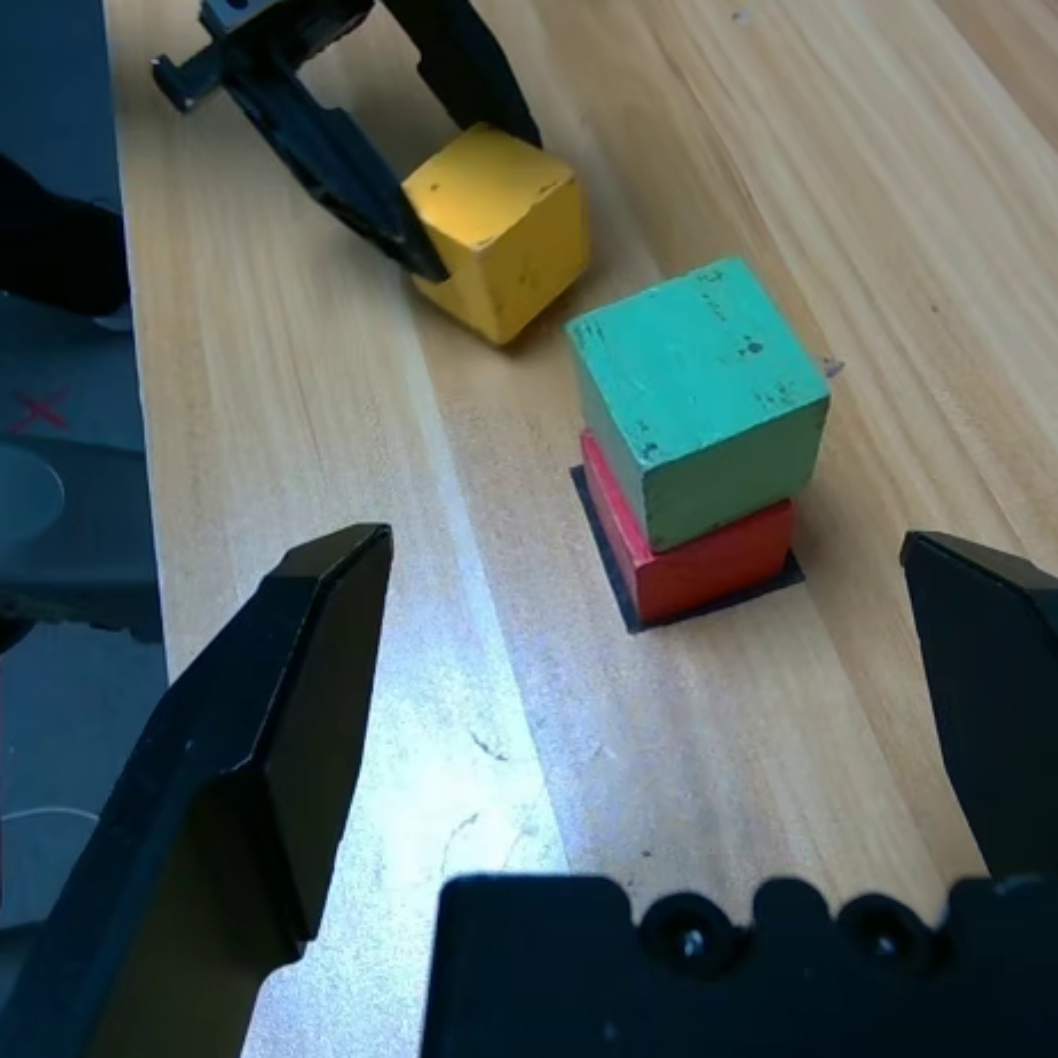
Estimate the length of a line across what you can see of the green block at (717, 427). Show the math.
Physical size ≈ 5.2 cm
Edge pixels: (655, 288), (754, 509)
Apparent size = √((754 − 655)² + (509 − 288)²) = 242 px
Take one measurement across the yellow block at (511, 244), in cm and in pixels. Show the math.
Physical size ≈ 5.4 cm
Edge pixels: (432, 161), (558, 294)
Apparent size = √((558 − 432)² + (294 − 161)²) = 183 px
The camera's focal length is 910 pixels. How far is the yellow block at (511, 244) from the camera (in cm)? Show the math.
Distance = focal length × physical size / apparent size = 910 × 5.4 / 183 = 26.9 cm
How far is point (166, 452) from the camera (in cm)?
27.6
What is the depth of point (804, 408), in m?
0.175
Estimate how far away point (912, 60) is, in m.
0.321
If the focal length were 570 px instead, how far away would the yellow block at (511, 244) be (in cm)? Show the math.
Distance = focal length × physical size / apparent size = 570 × 5.4 / 183 = 16.8 cm
